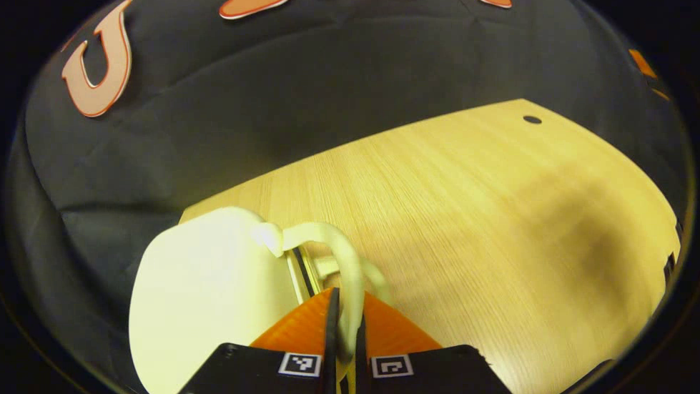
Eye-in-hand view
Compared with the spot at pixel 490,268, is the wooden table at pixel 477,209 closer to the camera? No.
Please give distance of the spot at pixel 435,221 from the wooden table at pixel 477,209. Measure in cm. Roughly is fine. 7 cm.
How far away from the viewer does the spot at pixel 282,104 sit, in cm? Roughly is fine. 42 cm.
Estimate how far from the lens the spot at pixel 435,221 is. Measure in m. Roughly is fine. 0.32 m.
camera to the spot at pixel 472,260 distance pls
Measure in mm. 258 mm.
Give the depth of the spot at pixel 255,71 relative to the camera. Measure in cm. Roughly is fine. 35 cm.
